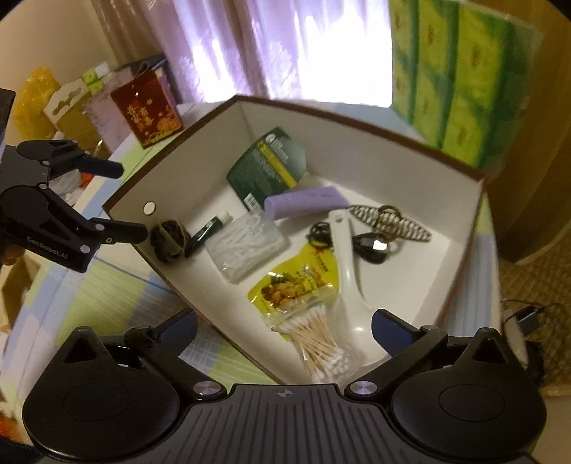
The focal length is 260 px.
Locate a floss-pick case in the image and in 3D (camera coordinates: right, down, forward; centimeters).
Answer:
(246, 250), at (-4.3, 0.3, 29.9)

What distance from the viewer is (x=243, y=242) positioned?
0.30 meters

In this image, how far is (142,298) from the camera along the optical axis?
0.32 meters

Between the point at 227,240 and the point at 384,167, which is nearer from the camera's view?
the point at 384,167

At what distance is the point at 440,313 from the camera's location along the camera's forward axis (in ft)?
0.49

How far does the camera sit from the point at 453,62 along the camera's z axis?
8.98 inches

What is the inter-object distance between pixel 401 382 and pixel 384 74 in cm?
137.2

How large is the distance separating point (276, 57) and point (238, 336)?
52.82 inches

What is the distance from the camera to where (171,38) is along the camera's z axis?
1.06 m

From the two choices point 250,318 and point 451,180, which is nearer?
point 451,180

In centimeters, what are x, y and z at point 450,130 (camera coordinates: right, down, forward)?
(24.2, -17.1, 30.8)

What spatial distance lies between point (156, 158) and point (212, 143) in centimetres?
8.7

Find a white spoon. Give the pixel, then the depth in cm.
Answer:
[348, 256], 26.8 cm

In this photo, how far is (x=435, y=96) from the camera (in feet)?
0.99

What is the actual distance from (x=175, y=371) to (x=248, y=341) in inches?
8.21

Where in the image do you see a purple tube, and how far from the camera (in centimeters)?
[302, 201], 30.2 centimeters

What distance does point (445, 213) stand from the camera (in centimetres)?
25.7

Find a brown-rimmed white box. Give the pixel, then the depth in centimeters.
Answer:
(460, 256), 17.6 centimeters

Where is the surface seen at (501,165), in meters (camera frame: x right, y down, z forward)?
(0.324, -0.122, 0.286)

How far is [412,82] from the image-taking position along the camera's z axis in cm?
33.9

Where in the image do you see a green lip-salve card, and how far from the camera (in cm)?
(268, 164), 32.9 cm

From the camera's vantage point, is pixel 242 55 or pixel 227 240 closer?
pixel 227 240

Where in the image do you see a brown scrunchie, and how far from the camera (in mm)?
[167, 240], 294 mm
